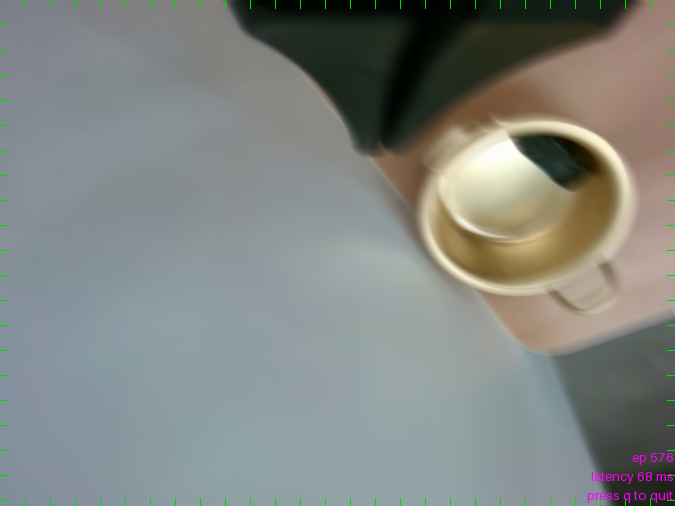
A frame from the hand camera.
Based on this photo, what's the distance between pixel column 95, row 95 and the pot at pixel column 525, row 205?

Roughly 382 millimeters.

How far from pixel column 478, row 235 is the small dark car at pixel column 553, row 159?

127 millimeters or so.

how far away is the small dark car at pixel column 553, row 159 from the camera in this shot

It's roughly 326 millimeters from the lens.

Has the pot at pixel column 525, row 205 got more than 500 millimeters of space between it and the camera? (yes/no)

no

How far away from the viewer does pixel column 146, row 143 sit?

Depth: 176 millimeters.

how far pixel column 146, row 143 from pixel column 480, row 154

It comes to 311 millimeters.

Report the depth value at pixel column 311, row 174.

I'd say 288 millimeters.

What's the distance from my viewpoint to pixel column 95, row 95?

Close to 167 millimeters.

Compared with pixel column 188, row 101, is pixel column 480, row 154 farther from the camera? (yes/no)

yes

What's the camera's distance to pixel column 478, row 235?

Looks like 437 millimeters.

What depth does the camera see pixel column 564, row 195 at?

Somewhere near 401 millimeters.

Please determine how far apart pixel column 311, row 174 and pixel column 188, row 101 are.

Straight line: 99 millimeters.

